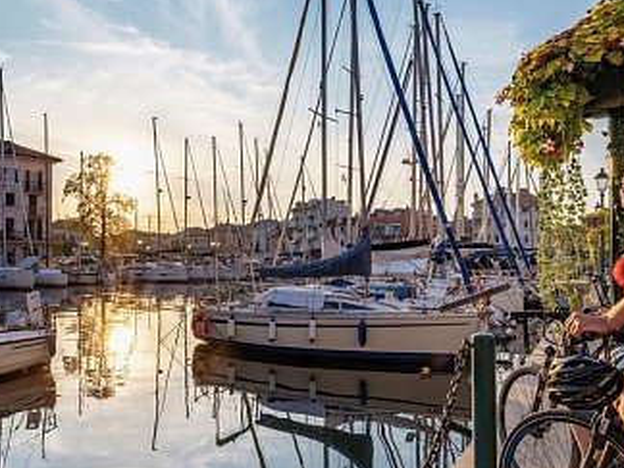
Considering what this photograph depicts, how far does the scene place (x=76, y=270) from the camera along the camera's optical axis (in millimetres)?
51503

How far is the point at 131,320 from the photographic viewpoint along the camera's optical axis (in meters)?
28.1

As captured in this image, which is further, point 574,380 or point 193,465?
point 193,465

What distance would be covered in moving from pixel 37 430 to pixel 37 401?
2.13 m

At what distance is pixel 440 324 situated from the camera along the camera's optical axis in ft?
53.5

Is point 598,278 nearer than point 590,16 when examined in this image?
No

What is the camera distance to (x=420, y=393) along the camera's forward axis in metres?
14.4

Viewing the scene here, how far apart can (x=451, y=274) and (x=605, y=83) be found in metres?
22.3

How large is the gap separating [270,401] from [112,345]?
8860mm

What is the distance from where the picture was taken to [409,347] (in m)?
16.5

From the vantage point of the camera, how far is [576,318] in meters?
2.87

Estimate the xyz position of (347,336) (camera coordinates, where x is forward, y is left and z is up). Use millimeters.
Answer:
(16793, -792, -2563)

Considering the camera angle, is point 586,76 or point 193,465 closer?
point 586,76

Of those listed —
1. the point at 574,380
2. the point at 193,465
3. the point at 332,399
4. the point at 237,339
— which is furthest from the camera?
the point at 237,339

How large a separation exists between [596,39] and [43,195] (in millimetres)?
61630

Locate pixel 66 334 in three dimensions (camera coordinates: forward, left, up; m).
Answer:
(23.20, 9.06, -3.69)

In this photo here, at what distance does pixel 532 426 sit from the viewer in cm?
349

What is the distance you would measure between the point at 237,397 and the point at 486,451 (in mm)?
11656

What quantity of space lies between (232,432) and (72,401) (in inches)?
153

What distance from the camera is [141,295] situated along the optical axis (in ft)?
140

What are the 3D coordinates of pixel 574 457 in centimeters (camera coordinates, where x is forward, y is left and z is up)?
(358, -131, -114)

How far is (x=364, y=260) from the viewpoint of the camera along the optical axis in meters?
17.7

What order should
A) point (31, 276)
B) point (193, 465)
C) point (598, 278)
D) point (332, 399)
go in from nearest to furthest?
point (598, 278)
point (193, 465)
point (332, 399)
point (31, 276)
